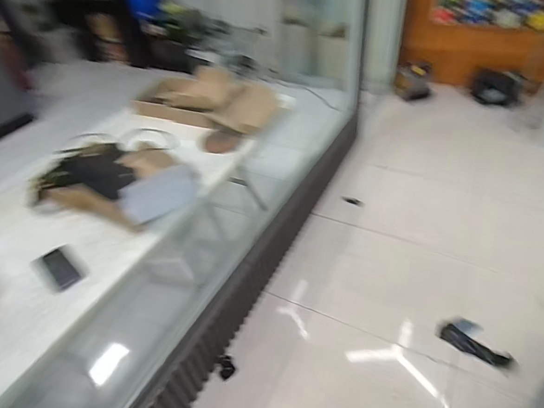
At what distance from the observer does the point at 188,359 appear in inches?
47.71

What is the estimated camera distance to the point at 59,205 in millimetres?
1206

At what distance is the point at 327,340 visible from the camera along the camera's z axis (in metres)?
1.47

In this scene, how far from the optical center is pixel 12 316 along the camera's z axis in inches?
32.78

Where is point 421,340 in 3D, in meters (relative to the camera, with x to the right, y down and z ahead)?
(0.643, 0.588, 1.477)

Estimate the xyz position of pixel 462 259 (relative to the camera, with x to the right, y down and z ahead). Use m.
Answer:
(1.040, 0.305, 1.876)

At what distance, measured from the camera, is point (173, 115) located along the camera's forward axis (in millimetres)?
1510

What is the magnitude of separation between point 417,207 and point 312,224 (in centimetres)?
76.1

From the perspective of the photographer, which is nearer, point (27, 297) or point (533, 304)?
point (27, 297)

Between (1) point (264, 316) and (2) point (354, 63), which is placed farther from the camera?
(2) point (354, 63)

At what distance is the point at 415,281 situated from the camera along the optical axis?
1807 millimetres

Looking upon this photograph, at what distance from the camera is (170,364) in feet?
3.83

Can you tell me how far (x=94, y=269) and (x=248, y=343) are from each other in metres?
0.78

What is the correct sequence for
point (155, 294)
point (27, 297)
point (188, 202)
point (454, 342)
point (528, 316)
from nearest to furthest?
1. point (27, 297)
2. point (188, 202)
3. point (454, 342)
4. point (528, 316)
5. point (155, 294)

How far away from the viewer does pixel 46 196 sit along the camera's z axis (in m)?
1.18

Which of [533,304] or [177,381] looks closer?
[177,381]

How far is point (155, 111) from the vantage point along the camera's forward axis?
4.902ft

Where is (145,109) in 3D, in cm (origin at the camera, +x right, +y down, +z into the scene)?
(-54.8, -41.1, 149.4)

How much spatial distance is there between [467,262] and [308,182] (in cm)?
97.3

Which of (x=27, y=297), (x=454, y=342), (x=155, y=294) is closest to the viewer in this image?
(x=27, y=297)

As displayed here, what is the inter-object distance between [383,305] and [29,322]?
1.47 m

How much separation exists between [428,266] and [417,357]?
0.55 metres

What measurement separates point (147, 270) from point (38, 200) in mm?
892
